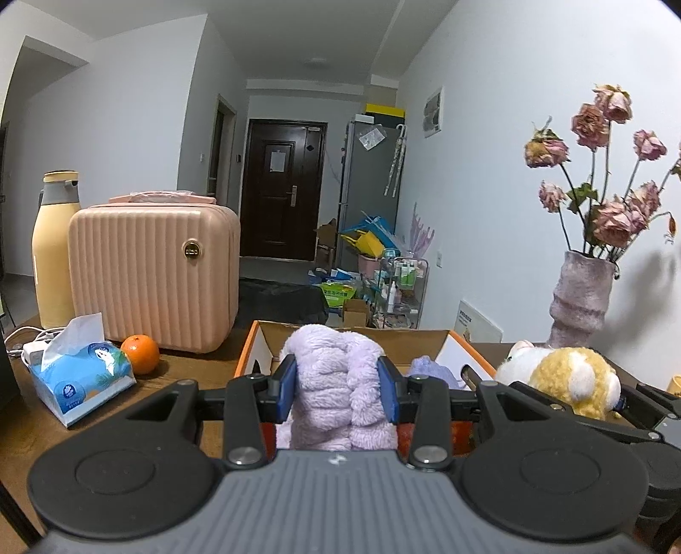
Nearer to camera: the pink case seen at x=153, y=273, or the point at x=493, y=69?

Looks like the pink case seen at x=153, y=273.

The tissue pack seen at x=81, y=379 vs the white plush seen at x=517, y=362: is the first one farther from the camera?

yep

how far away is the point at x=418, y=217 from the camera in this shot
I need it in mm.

Somewhere near 2361 mm.

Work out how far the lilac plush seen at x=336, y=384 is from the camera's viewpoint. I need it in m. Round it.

The lilac plush seen at x=336, y=384 sits about 0.14 m away.

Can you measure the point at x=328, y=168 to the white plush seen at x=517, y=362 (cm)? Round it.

I get 468 cm.

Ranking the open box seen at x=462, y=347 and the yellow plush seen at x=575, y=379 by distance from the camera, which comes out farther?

The open box, it's more distant.

